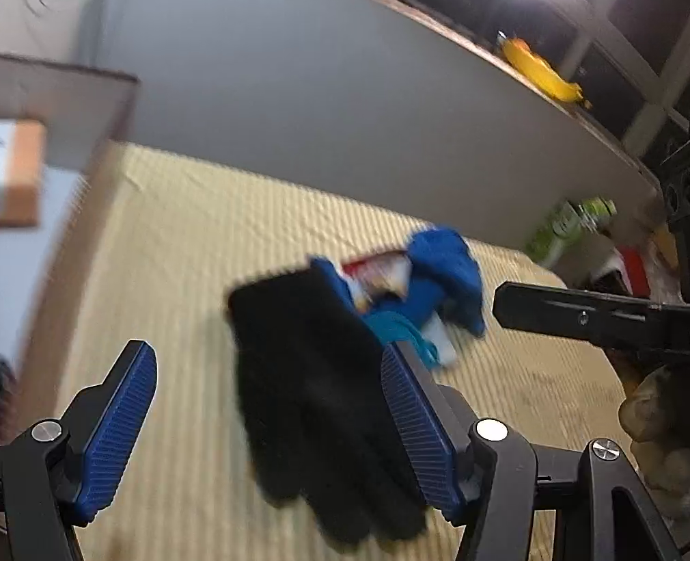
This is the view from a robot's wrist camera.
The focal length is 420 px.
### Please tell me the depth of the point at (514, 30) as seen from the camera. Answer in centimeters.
132.5

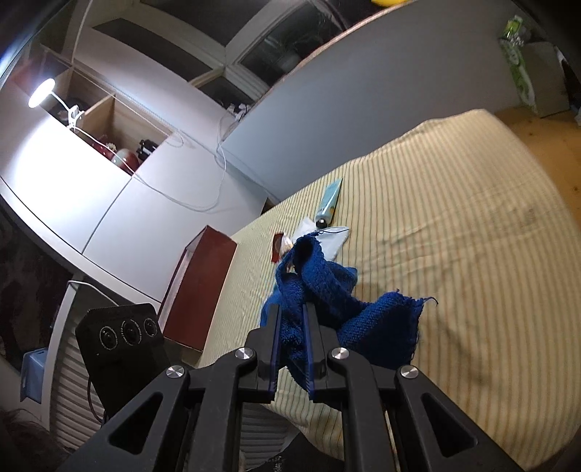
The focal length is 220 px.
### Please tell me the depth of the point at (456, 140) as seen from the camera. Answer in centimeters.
20.3

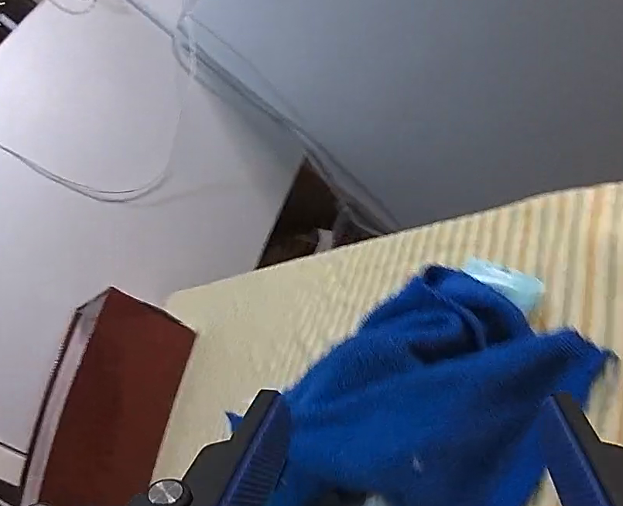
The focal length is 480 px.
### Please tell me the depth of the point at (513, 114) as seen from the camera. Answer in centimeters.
55.8

